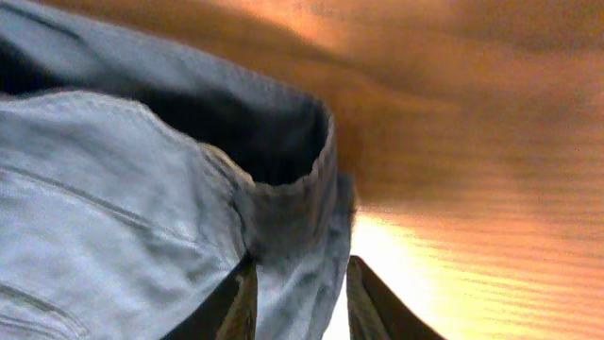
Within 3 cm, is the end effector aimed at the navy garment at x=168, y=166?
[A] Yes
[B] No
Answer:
[B]
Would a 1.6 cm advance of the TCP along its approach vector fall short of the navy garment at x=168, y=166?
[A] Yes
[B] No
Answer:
[A]
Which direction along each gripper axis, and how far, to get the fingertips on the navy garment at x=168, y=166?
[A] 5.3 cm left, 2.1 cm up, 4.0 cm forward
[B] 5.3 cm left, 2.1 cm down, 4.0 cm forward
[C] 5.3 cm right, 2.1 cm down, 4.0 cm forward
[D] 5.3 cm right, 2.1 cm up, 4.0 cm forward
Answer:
[A]
